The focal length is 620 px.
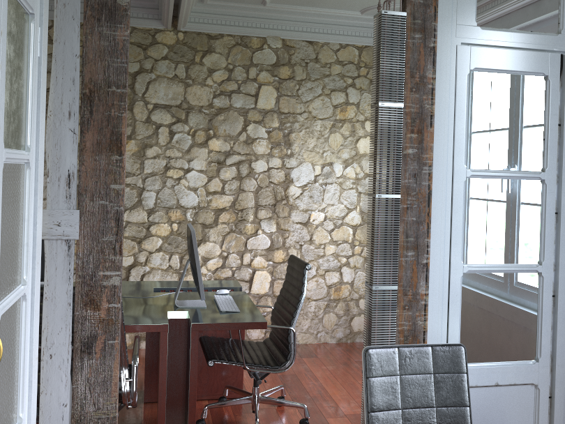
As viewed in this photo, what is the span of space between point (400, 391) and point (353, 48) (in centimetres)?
395

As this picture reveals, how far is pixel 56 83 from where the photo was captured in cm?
247

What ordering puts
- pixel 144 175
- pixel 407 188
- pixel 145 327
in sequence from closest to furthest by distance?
pixel 407 188 < pixel 145 327 < pixel 144 175

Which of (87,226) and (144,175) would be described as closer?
(87,226)

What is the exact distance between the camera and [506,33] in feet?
9.01

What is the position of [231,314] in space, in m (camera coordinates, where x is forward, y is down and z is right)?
(3.66, 0.59, -0.29)

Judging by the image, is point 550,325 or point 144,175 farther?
point 144,175

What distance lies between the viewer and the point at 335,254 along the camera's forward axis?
5.76 m

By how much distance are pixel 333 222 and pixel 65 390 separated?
3.50 m

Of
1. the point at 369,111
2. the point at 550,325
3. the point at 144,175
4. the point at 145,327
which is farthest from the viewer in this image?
the point at 369,111

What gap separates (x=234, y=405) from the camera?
3.91 m

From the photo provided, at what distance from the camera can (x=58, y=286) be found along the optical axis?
8.29 feet

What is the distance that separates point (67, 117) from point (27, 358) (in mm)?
943

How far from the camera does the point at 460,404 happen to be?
2.42 meters

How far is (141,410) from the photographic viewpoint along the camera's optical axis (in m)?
4.11

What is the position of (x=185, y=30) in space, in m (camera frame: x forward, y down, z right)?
(5.33, -1.59, -0.85)

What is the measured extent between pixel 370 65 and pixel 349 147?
0.79m

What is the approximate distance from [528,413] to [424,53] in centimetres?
173

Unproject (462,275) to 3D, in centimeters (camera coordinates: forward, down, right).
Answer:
(278, 29, 81)

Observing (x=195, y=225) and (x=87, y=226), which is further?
(x=195, y=225)

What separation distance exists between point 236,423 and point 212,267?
1.83m

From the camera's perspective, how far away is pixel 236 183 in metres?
5.53

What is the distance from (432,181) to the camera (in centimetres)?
272
